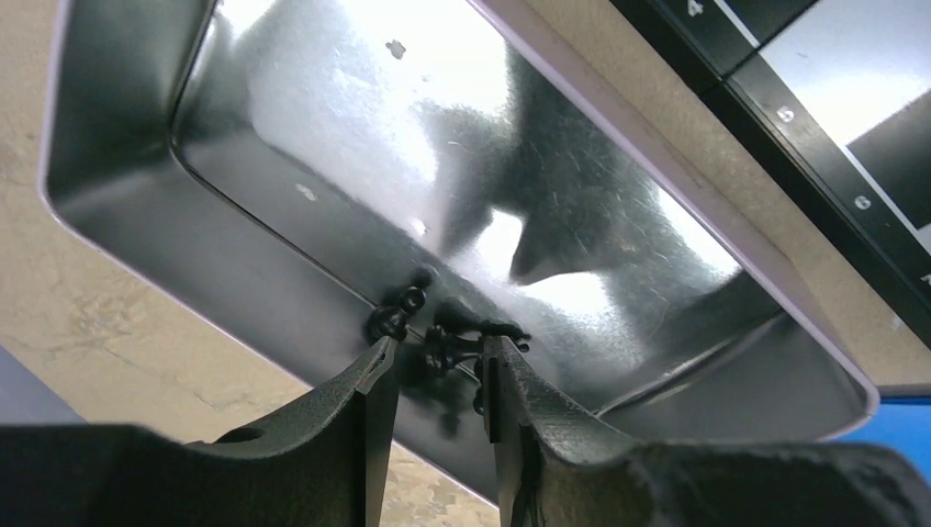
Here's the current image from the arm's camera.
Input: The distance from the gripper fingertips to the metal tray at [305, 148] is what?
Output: 7.8 cm
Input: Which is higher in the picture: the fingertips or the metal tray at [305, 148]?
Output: the metal tray at [305, 148]
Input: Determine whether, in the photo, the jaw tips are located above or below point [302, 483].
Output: above
